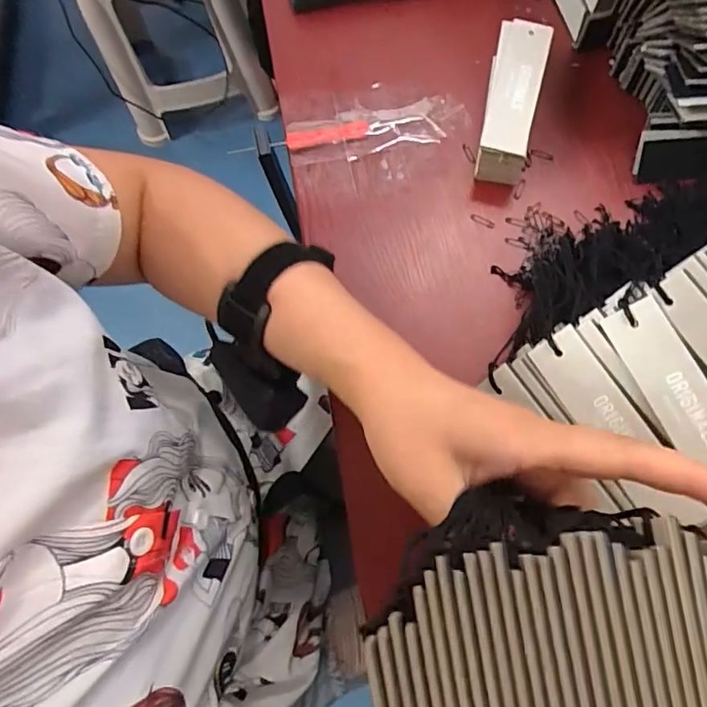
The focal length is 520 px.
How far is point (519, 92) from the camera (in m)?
0.384
